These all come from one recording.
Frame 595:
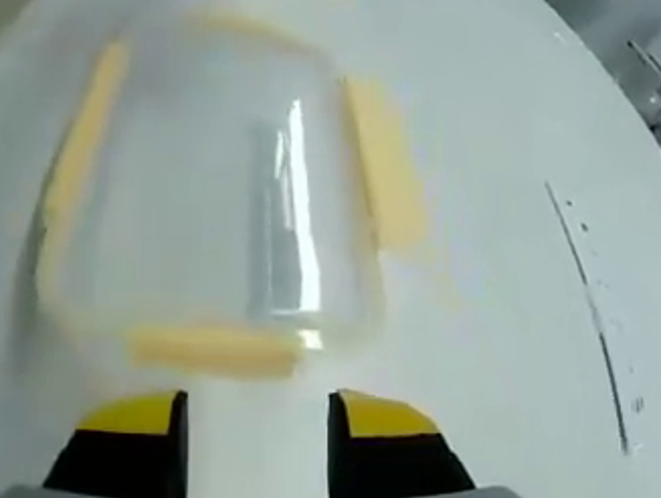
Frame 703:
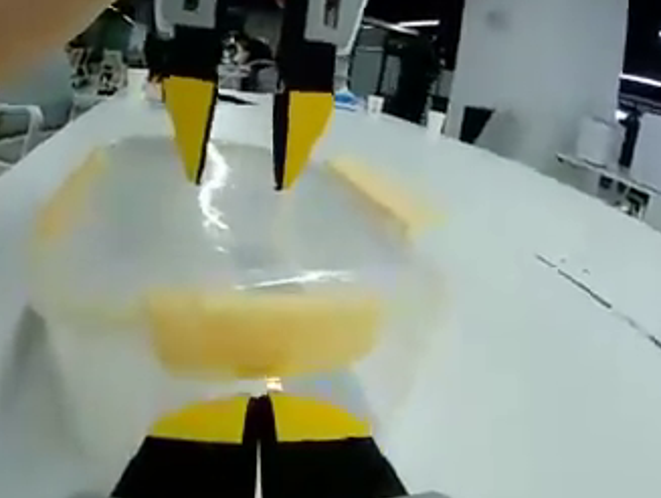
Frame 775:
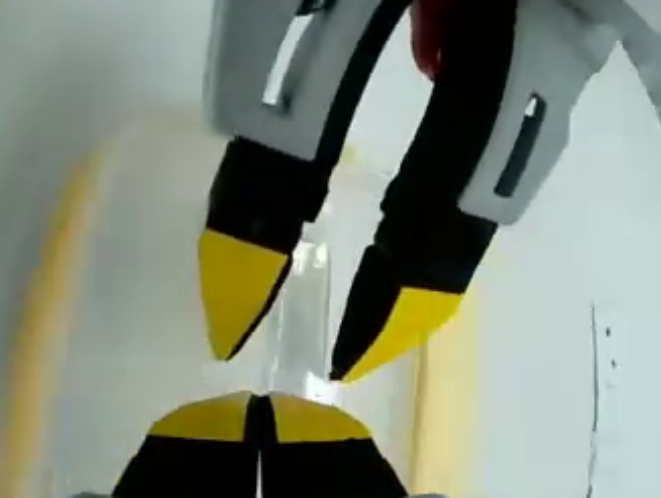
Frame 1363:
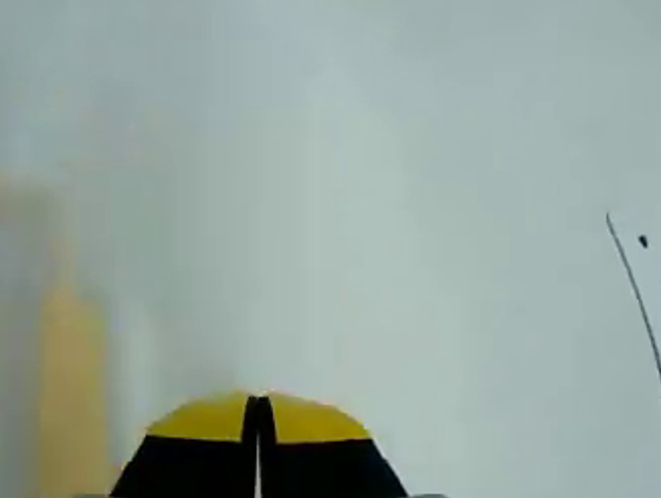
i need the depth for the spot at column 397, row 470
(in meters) 0.160
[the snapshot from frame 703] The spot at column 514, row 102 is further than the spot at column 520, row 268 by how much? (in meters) 2.511
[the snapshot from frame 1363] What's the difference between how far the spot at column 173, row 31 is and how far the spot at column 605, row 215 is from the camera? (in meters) 0.038
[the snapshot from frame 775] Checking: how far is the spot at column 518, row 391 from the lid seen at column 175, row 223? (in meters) 0.257
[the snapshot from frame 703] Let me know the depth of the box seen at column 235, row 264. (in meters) 0.288
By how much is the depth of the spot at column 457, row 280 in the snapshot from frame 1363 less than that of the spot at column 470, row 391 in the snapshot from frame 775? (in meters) 0.052
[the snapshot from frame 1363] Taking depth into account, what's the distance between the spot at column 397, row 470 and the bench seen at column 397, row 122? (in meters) 0.191
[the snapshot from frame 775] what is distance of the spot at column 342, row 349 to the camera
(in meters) 0.125
